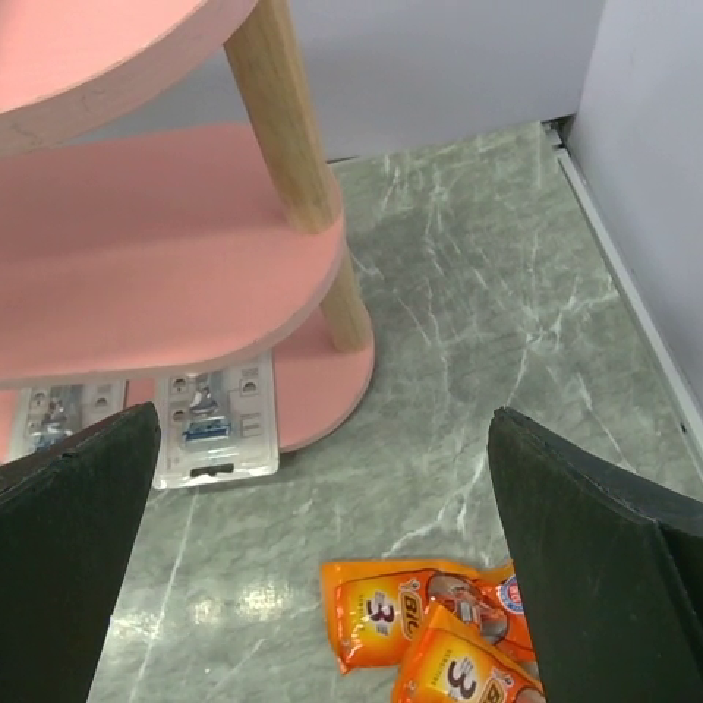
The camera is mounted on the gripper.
- Suppose the planner mirrors the frame horizontally. Which side, left or right, holds the pink board at (138, 257)?
= right
- If the pink board at (138, 257) were pushed to the right in the image, would it end up nearer the photo's centre?
= yes
